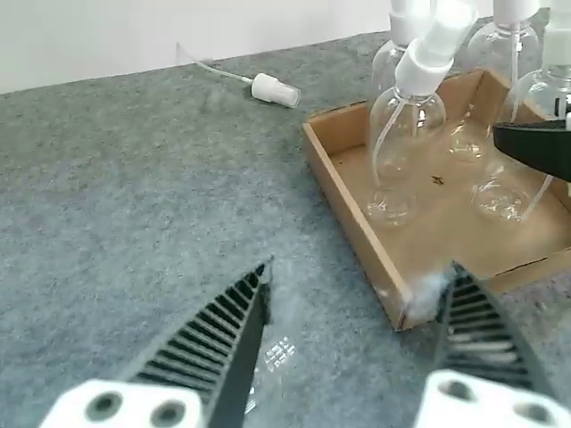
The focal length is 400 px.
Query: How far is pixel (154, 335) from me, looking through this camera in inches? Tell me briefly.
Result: Maybe 9.8 in.
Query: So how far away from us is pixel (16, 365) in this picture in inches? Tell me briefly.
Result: Looks like 9.6 in.
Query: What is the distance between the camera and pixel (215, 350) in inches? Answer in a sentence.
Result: It's roughly 3.8 in from the lens.
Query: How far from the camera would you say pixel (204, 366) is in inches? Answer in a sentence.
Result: It's 3.6 in away.
